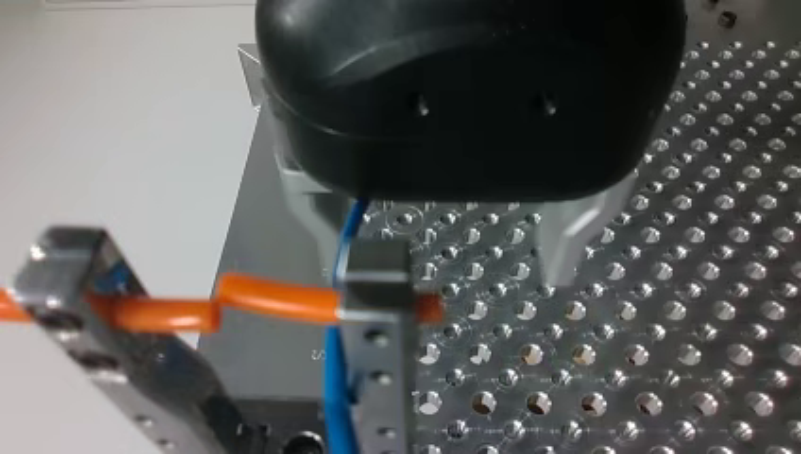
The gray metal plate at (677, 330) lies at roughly twenty-three centimetres from the camera.
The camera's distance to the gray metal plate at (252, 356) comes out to twenty-three centimetres.
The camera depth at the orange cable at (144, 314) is five centimetres.
